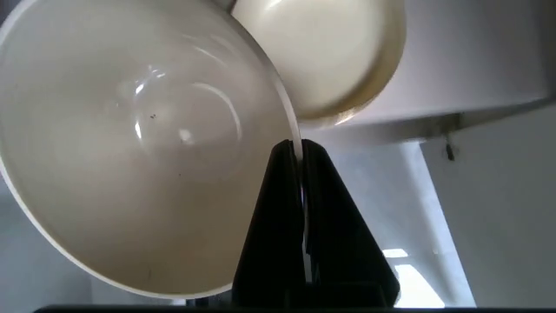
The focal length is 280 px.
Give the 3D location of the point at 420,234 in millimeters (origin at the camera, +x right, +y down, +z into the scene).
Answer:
(324, 177, 636)

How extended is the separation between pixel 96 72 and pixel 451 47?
0.819 ft

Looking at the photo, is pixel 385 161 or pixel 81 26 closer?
pixel 81 26

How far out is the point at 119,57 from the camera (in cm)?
15.5

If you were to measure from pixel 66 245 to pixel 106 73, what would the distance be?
0.308ft

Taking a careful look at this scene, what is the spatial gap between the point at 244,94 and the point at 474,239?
44.8 centimetres

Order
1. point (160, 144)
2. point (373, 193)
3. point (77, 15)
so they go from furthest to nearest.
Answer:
point (373, 193)
point (160, 144)
point (77, 15)

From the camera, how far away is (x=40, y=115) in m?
0.145

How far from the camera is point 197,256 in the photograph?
0.160 m

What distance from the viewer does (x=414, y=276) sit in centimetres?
63.9

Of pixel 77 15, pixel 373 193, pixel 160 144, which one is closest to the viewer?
pixel 77 15

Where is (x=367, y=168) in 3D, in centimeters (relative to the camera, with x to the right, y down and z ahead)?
(21.0, 2.9, 65.5)

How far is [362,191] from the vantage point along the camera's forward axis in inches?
25.76

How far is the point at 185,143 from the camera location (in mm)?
180

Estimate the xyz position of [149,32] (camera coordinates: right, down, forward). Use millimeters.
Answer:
(-65, -64, 146)

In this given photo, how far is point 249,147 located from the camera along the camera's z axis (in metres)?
0.168

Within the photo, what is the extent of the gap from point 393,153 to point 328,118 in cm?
47.8

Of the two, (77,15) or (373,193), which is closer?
(77,15)

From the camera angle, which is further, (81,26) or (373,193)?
(373,193)

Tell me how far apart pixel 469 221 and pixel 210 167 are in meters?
0.428

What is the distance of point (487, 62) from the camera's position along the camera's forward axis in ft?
0.729

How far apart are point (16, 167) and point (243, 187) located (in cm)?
11.3

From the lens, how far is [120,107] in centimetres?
17.2
